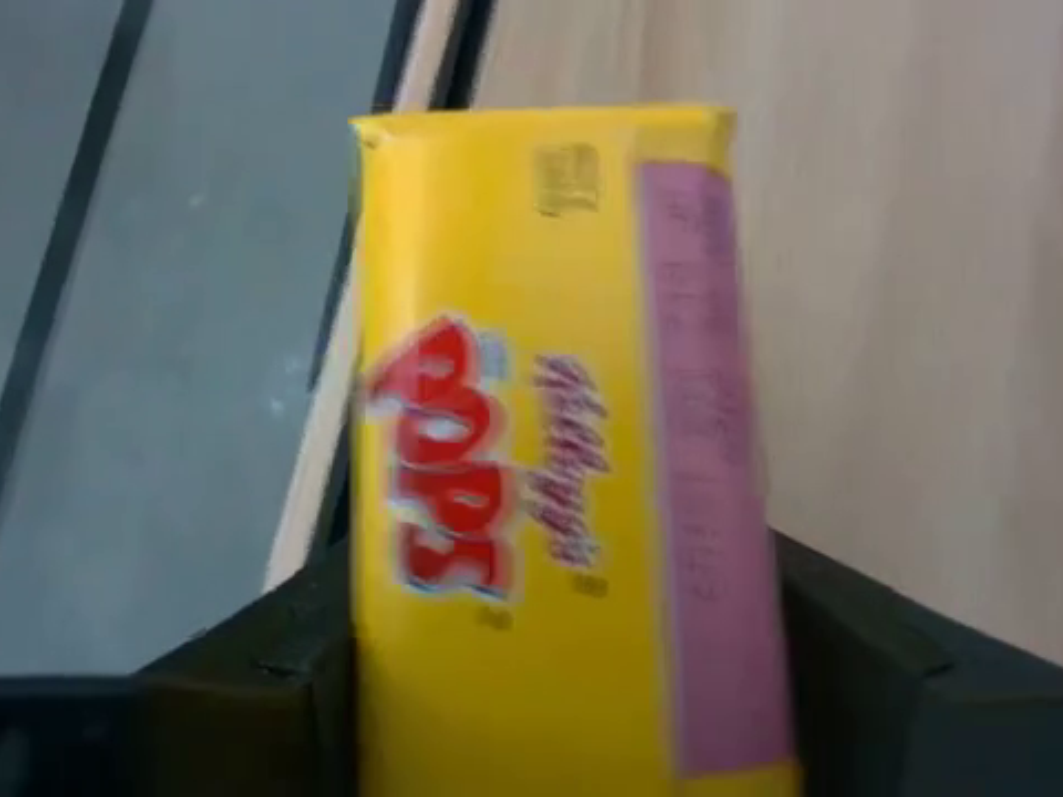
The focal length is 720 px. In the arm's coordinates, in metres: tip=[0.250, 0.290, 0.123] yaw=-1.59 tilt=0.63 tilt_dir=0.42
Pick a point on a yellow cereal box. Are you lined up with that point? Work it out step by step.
Yellow cereal box: at (532, 443)
Going straight down, the gripper lands at: (562, 530)
Error right in the image ≈ 0.007 m (as if seen from straight overhead; perspective puts the point's pixel left of the landing spot)
Error up in the image ≈ 0.007 m
Image right, in the arm's axes = (cos(yaw), sin(yaw)) = (cos(-1.59), sin(-1.59)) = (-0.019, -1.000)
Image up, in the arm's axes = (-sin(yaw), cos(yaw)) = (1.000, -0.019)
Move = error right * image right + error up * image up = 0.007 * (-0.019, -1.000) + 0.007 * (1.000, -0.019) = (0.007, -0.007) m
New position = tip + move = (0.250, 0.290) + (0.007, -0.007) = (0.257, 0.283) m
Length of the move = sqrt(0.007^2 + (-0.007)^2) = 0.010 m
Lined up (within 0.02 m)? 0.010 < 0.02, so yes
